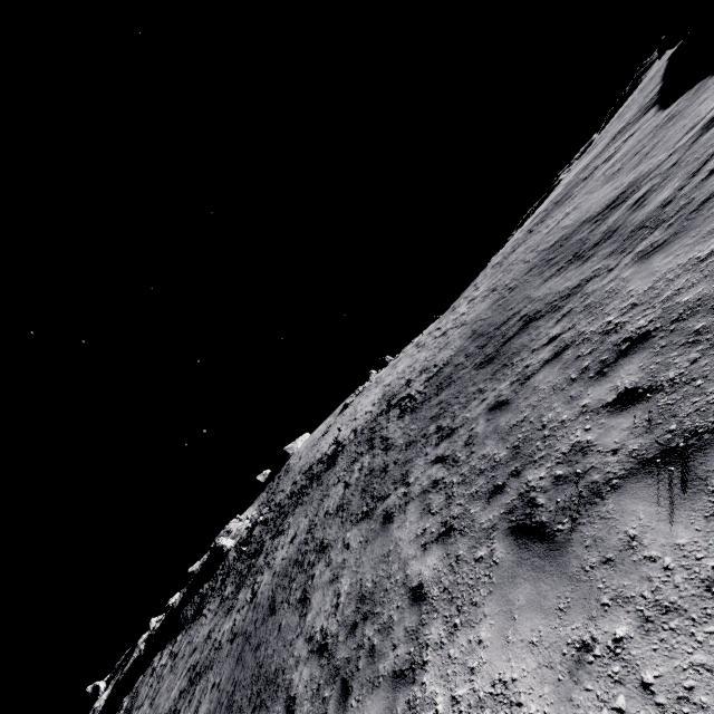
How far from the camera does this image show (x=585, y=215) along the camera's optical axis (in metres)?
14.2

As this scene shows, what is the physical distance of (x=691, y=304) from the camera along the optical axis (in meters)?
4.22

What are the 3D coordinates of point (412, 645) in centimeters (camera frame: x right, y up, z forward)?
(74, -385, 477)

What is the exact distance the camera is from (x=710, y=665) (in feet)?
6.37

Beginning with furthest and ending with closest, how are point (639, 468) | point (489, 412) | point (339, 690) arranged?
point (489, 412), point (339, 690), point (639, 468)

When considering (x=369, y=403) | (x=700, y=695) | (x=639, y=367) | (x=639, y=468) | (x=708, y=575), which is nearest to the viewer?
(x=700, y=695)

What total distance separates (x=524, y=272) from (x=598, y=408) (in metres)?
13.5

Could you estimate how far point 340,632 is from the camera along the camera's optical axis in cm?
734

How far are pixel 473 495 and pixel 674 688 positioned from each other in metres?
4.13

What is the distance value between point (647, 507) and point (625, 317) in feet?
11.7

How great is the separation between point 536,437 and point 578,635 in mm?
3051

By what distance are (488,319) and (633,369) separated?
11838 mm

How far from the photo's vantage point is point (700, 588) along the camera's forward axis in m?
2.24

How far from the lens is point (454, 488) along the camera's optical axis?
710 cm

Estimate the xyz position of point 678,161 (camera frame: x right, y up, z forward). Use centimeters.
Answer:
(798, 485, 885)

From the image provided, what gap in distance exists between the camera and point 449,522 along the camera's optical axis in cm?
629

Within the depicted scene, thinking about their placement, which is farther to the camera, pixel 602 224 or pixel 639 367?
pixel 602 224

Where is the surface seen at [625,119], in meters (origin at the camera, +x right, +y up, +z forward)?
(19.26, 17.02, 25.62)

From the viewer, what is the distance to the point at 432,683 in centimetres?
384

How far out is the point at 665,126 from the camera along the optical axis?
13.0m

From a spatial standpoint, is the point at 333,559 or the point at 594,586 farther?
the point at 333,559

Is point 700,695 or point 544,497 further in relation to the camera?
point 544,497

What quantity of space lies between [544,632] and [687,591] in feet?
4.05
